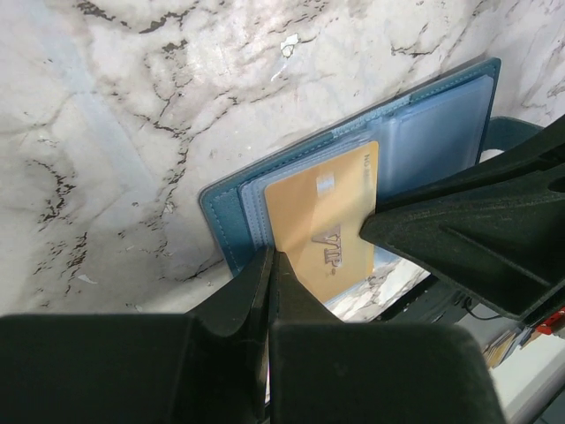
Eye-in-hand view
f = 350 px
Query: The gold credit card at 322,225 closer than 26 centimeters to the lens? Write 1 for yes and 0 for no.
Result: 1
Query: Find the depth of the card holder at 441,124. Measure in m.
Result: Depth: 0.165 meters.
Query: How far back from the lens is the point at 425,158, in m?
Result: Somewhere near 0.172 meters.
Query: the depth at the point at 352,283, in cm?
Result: That's 19.1 centimeters.
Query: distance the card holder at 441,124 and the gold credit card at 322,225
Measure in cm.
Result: Just about 7.6 centimeters.
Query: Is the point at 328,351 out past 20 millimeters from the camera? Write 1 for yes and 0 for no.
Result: 1
